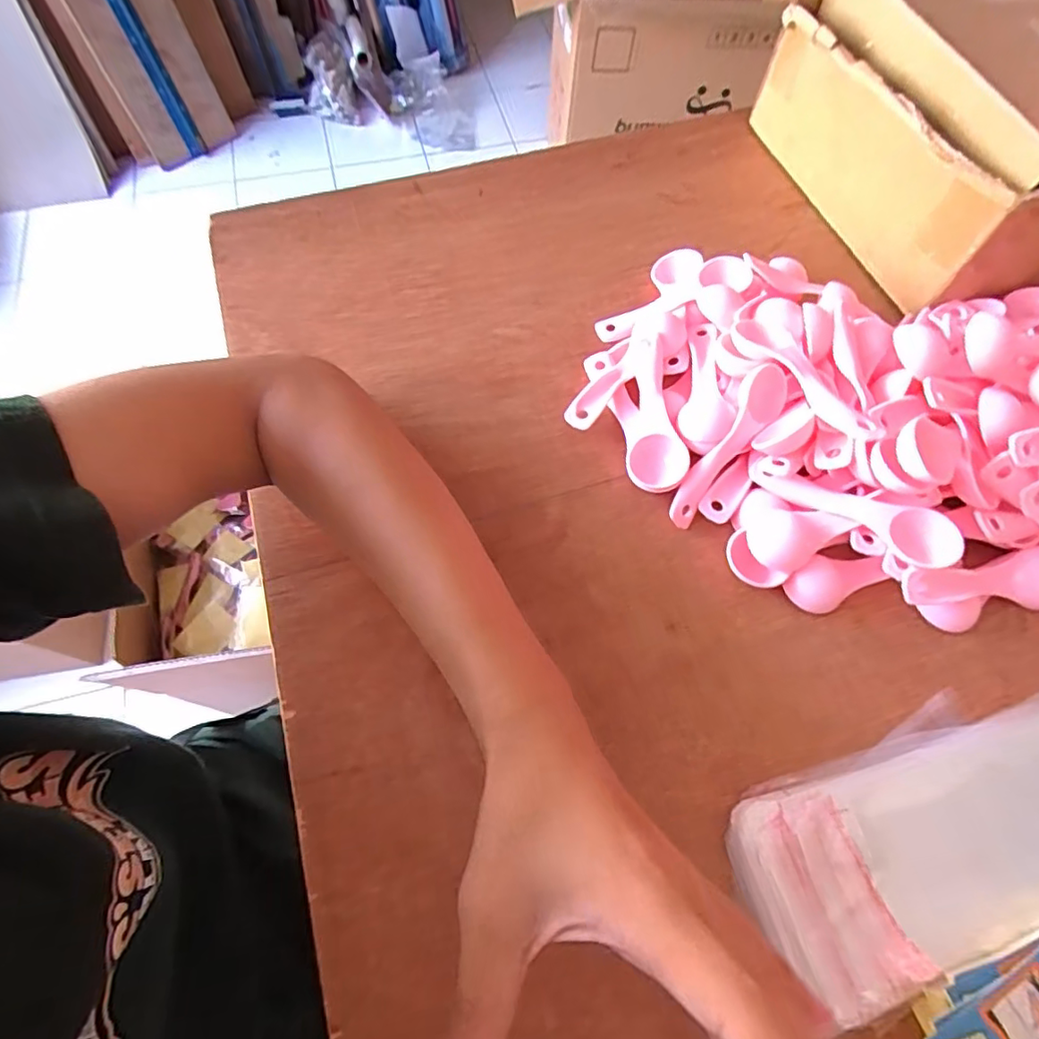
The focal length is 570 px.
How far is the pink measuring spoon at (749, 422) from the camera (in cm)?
35.9
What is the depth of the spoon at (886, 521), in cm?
33.8
